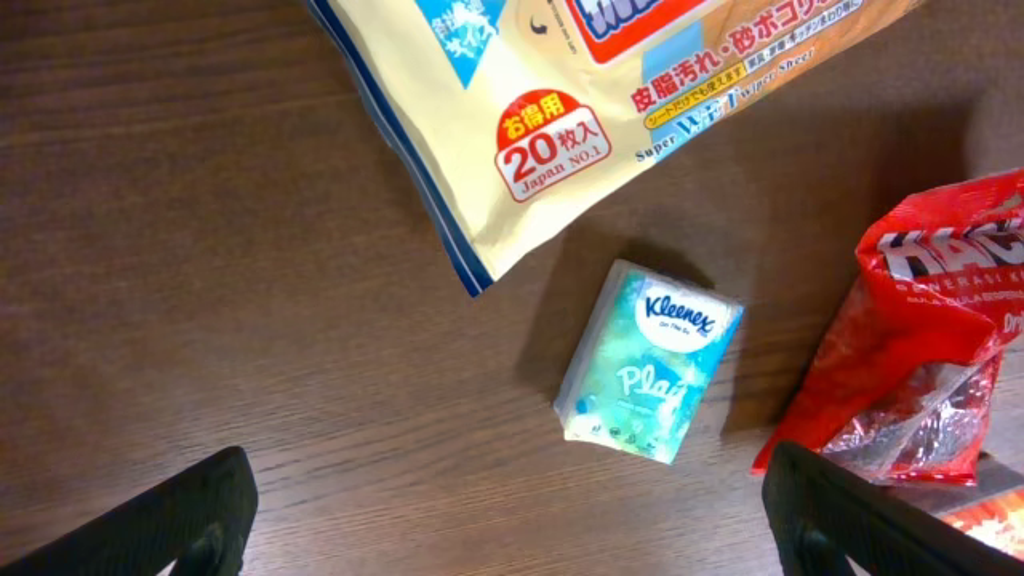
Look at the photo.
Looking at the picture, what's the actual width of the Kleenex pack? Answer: approximately 6 cm
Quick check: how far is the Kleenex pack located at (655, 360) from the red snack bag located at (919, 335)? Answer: approximately 10 cm
